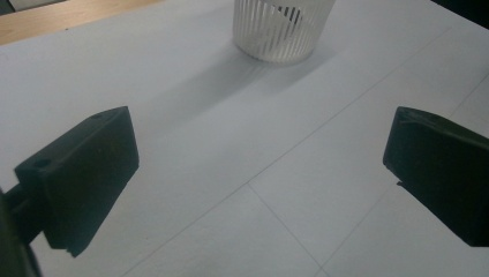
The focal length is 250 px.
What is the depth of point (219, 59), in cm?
32.2
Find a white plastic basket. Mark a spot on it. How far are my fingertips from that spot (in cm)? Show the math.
Where the fingertips would meet: at (255, 127), depth ≈ 10.8 cm
White plastic basket: at (277, 25), depth ≈ 27.8 cm
Ahead = object depth − fingertip depth = 27.8 − 10.8 = 17.0 cm
Right of the fingertips ≈ 3.2 cm
Down from the fingertips ≈ -12.1 cm
Straight-line distance = √(ahead² + right² + down²) = √(17.0² + 3.2² + (-12.1)²) = 21.1 cm
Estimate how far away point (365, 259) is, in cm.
20.9
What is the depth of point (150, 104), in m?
0.269
